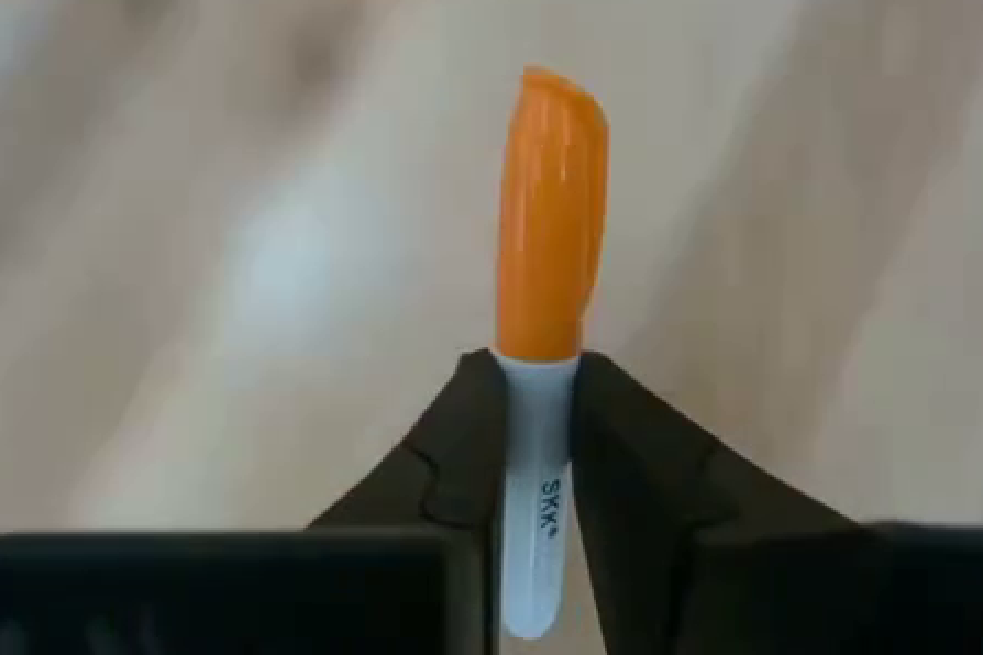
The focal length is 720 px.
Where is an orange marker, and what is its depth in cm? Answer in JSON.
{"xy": [555, 150], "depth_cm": 8.7}
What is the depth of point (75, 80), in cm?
16.1
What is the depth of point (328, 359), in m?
0.156
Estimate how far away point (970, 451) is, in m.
0.157
